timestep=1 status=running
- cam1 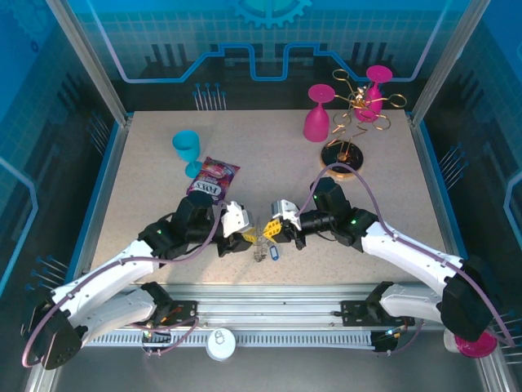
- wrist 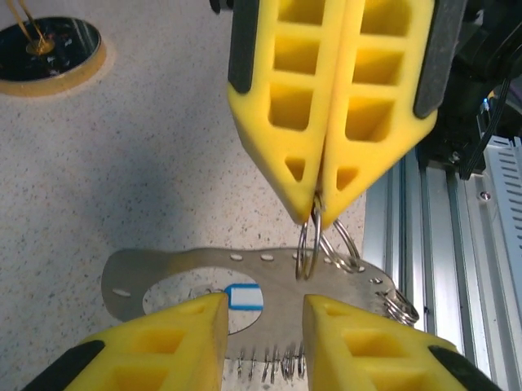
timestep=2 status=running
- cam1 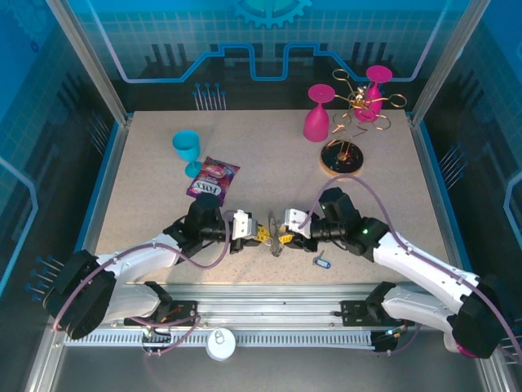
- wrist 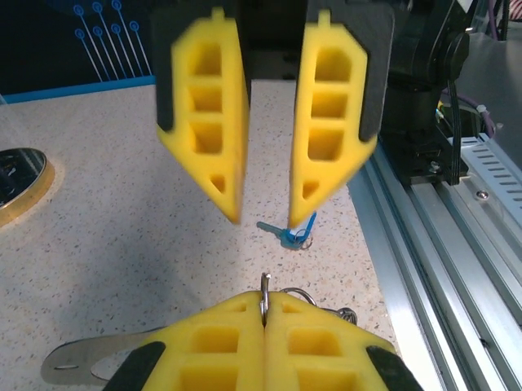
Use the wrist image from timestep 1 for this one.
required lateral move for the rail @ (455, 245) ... Right
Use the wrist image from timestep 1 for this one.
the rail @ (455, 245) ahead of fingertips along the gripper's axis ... 184 mm
